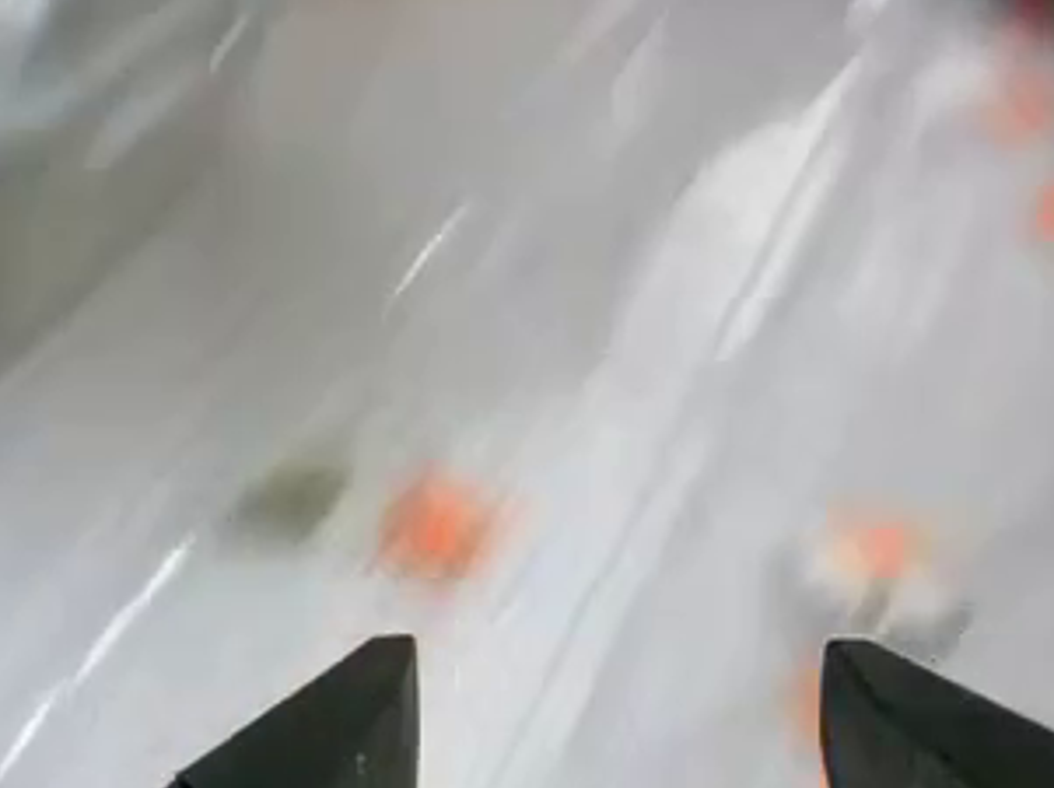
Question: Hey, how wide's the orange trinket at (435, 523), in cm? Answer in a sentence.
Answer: The orange trinket at (435, 523) is approximately 2.6 centimeters in width.

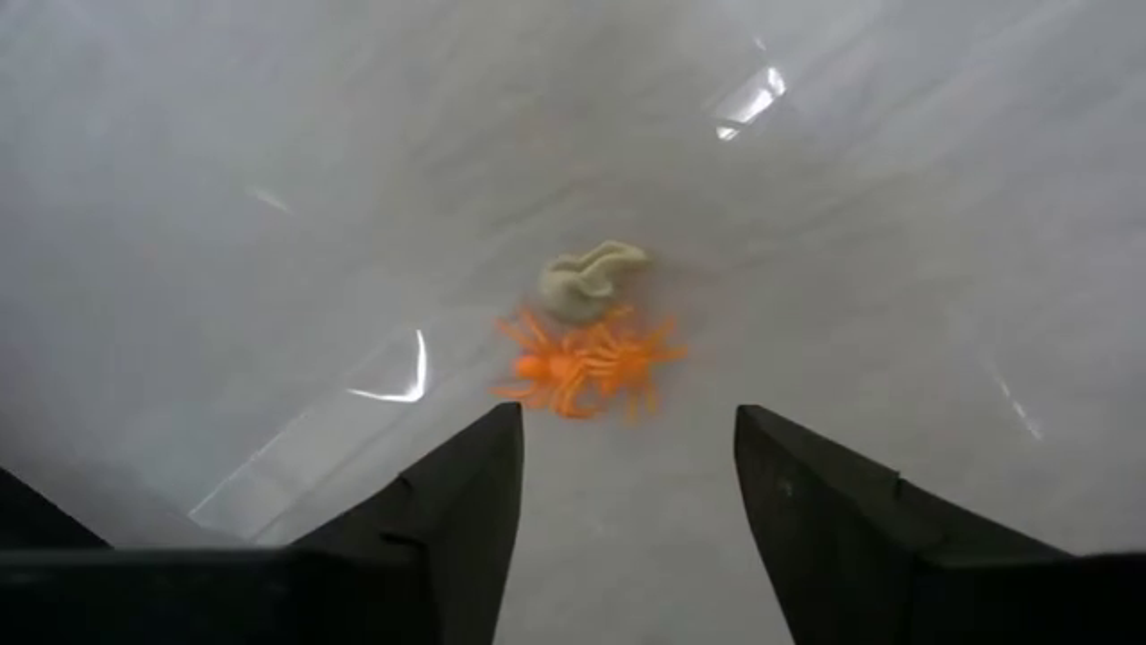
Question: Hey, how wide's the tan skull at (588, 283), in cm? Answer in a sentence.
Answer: The tan skull at (588, 283) is approximately 1.6 centimeters in width.

